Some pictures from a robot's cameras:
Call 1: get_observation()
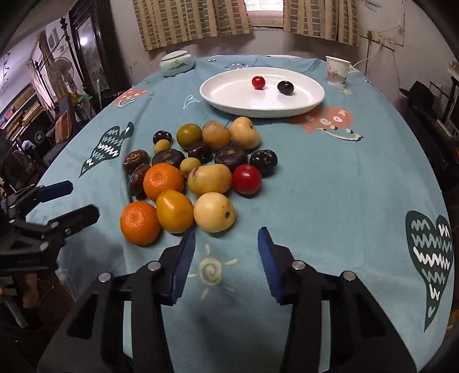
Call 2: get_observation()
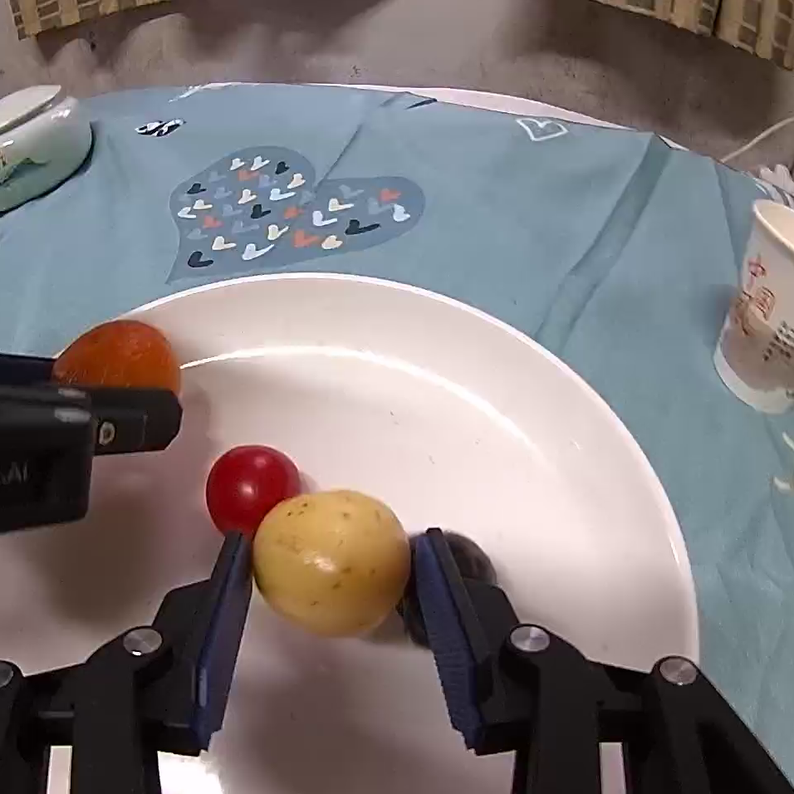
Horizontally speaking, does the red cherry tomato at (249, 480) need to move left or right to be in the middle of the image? right
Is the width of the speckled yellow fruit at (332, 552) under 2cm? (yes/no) no
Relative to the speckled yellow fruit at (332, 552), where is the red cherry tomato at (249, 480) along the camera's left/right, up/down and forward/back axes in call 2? 2.5cm to the left; 0.9cm up; 4.6cm forward
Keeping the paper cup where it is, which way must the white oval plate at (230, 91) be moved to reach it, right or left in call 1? right
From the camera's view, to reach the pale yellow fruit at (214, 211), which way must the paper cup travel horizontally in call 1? left
